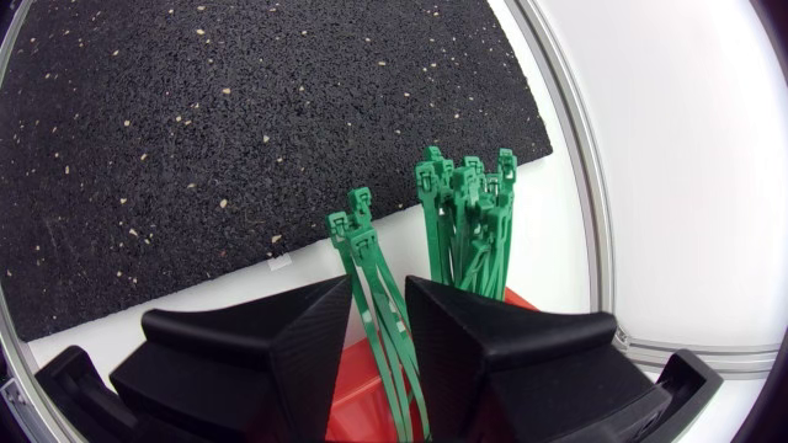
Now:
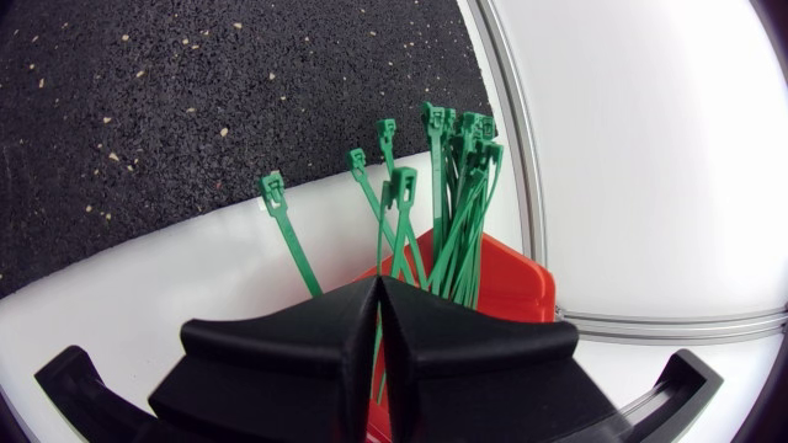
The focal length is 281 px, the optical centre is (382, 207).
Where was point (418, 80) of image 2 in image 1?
[444, 107]
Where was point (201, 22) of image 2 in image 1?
[190, 96]
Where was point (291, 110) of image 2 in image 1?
[289, 171]
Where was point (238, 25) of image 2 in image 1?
[226, 90]
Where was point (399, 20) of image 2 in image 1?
[415, 40]
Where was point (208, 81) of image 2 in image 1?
[204, 155]
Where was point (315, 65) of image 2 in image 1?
[313, 116]
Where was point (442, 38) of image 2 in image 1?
[473, 50]
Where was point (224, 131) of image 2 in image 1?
[223, 202]
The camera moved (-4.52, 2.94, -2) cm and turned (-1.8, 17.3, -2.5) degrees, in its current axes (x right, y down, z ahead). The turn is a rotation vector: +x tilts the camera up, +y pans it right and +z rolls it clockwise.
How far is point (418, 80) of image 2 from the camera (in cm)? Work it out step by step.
Same point in image 1: (444, 107)
Lens distortion: too large to triangulate
Depth: about 24.1 cm
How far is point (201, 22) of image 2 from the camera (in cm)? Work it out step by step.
Same point in image 1: (190, 96)
Lens distortion: too large to triangulate
Depth: about 11.2 cm
